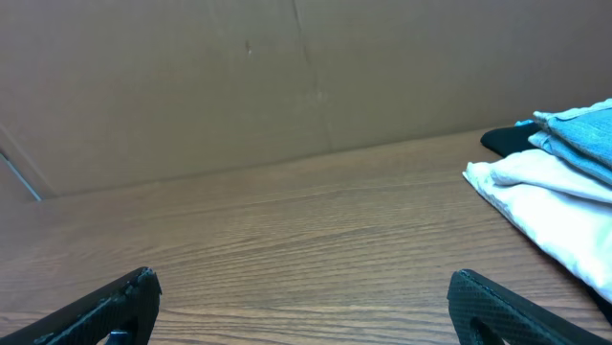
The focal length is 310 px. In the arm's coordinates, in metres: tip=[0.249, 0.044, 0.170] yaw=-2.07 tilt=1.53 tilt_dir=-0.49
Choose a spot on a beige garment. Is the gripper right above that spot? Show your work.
Beige garment: at (554, 195)
Where the gripper would land: below the picture
Offset right in the picture ≈ 0.229 m
Offset up in the picture ≈ 0.207 m
Picture right, in the arm's axes = (cos(yaw), sin(yaw)) = (cos(-2.07), sin(-2.07)) = (-0.479, -0.878)
Picture up, in the arm's axes = (-sin(yaw), cos(yaw)) = (0.878, -0.479)
Move = offset right × picture right + offset up × picture up = 0.229 × (-0.479, -0.878) + 0.207 × (0.878, -0.479) = (0.072, -0.300) m
Target = tip + move = (0.249, 0.044) + (0.072, -0.300) = (0.321, -0.256) m
Distance to move = √(0.072² + (-0.300)²) = 0.309 m
Lined up (within 0.02 m)? 0.309 ≥ 0.02, so no
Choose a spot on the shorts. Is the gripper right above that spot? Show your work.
Shorts: at (583, 134)
Where the gripper would land: below the picture
Offset right in the picture ≈ 0.287 m
Offset up in the picture ≈ 0.253 m
Picture right, in the arm's axes = (cos(yaw), sin(yaw)) = (cos(-2.07), sin(-2.07)) = (-0.479, -0.878)
Picture up, in the arm's axes = (-sin(yaw), cos(yaw)) = (0.878, -0.479)
Move = offset right × picture right + offset up × picture up = 0.287 × (-0.479, -0.878) + 0.253 × (0.878, -0.479) = (0.085, -0.373) m
Target = tip + move = (0.249, 0.044) + (0.085, -0.373) = (0.334, -0.329) m
Distance to move = √(0.085² + (-0.373)²) = 0.383 m
Lined up (within 0.02 m)? 0.383 ≥ 0.02, so no
